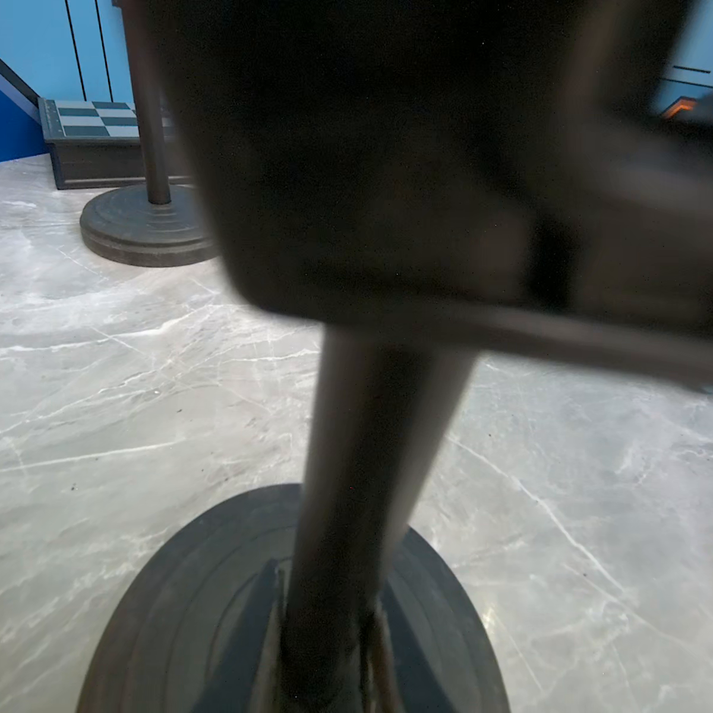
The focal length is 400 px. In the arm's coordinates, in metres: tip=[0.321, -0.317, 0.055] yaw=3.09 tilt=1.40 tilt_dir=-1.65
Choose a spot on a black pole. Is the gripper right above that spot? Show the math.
Black pole: at (144, 112)
Going straight down, the gripper lands at: (305, 652)
Offset right in the image ≈ -0.127 m
Offset up in the image ≈ 0.261 m
Image right, in the arm's axes = (cos(yaw), sin(yaw)) = (cos(3.09), sin(3.09)) = (-0.999, 0.052)
Image up, in the arm's axes = (-sin(yaw), cos(yaw)) = (-0.052, -0.999)
Move = offset right × image right + offset up × image up = -0.127 × (-0.999, 0.052) + 0.261 × (-0.052, -0.999) = (0.113, -0.267) m
Goal = tip + move = (0.321, -0.317) + (0.113, -0.267) = (0.434, -0.584) m
Distance to move = √(0.113² + (-0.267)²) = 0.290 m
Lined up (within 0.02 m)? 0.290 ≥ 0.02, so no
